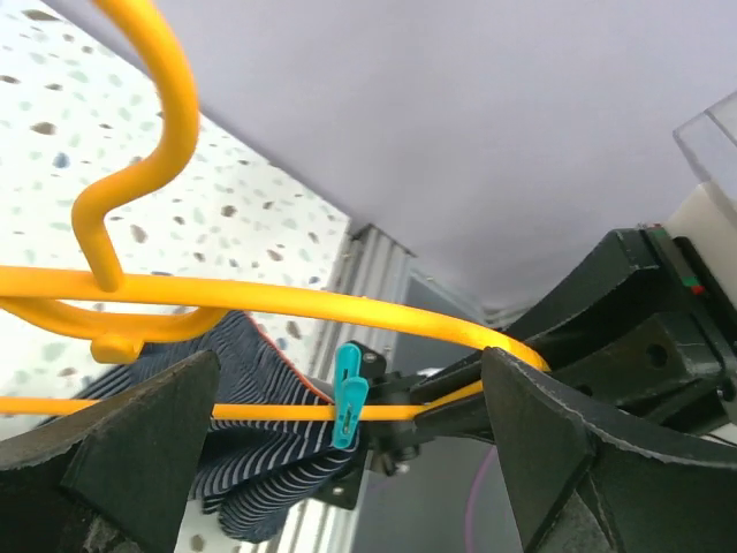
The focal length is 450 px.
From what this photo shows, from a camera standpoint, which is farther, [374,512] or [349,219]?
[349,219]

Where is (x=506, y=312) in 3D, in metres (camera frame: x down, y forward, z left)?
(0.059, 0.806, -0.234)

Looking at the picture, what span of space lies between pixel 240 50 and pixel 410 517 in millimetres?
612

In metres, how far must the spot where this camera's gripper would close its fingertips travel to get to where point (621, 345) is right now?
0.096

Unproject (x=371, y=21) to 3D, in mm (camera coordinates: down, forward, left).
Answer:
(-267, 459, 5)

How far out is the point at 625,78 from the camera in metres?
0.447

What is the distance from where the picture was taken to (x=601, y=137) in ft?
1.657

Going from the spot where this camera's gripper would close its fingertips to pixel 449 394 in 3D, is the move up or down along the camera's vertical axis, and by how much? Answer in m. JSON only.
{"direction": "down", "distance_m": 0.030}

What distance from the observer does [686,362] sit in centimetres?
13.7

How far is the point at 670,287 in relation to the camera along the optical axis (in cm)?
15.8

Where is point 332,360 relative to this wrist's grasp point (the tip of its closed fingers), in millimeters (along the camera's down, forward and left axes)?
(81, 444, 49)

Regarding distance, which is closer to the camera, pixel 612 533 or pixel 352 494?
pixel 612 533

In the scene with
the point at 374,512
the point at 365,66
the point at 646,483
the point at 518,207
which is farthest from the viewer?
the point at 518,207

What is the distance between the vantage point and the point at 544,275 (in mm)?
721

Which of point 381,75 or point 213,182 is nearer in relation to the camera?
point 381,75

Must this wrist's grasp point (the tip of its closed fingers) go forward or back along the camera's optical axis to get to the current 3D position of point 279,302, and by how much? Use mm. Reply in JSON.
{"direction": "back", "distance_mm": 18}

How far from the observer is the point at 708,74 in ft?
1.394

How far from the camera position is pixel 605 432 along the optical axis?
0.255ft

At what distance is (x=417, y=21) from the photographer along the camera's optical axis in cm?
44.9

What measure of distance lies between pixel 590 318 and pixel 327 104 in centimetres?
46.3

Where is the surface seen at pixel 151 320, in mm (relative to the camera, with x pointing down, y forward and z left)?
(12, 136, 69)

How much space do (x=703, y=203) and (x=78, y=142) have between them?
1.835ft

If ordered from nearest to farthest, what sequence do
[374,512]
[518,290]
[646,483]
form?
[646,483]
[374,512]
[518,290]

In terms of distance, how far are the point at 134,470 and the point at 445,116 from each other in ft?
1.682

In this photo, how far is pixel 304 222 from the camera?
64.1 centimetres

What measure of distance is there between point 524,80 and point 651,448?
48.3cm

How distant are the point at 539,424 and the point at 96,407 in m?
0.096
